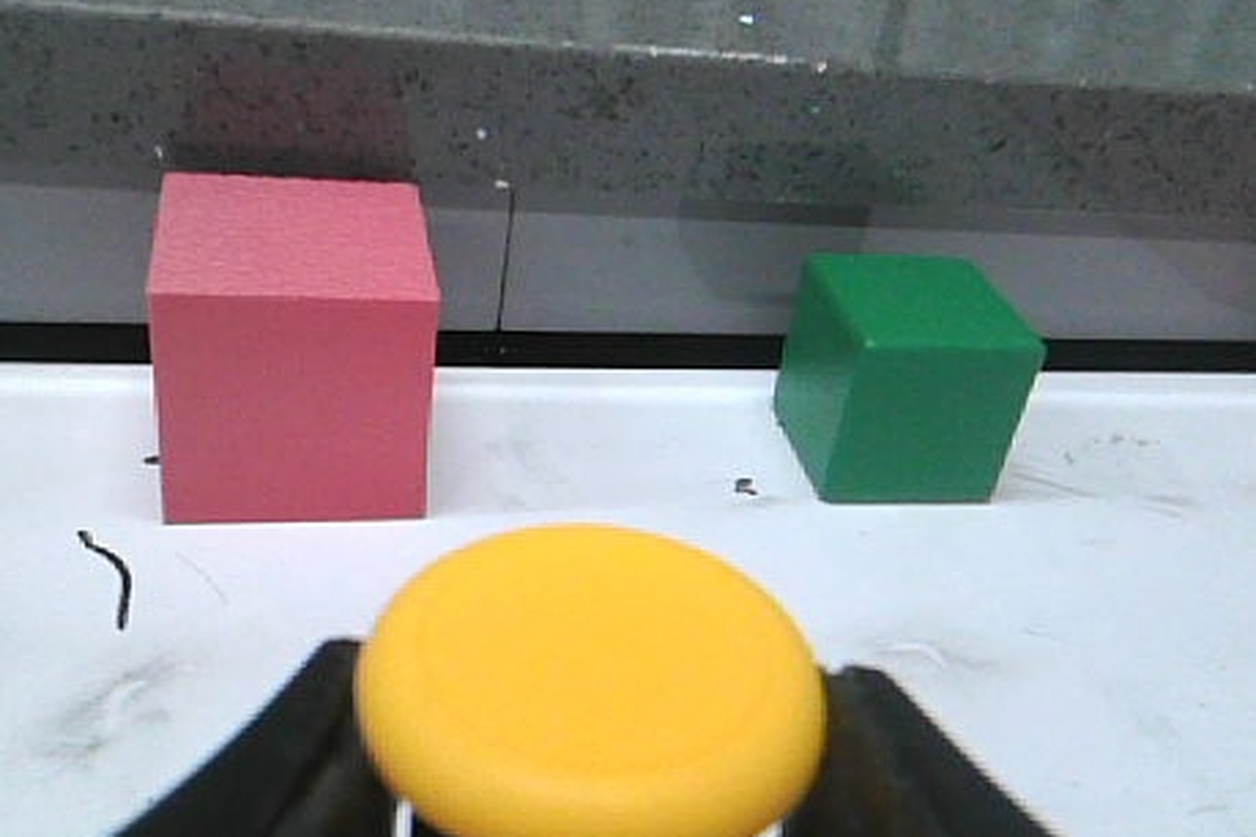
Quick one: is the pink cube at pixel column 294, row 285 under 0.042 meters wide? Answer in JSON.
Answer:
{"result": false}
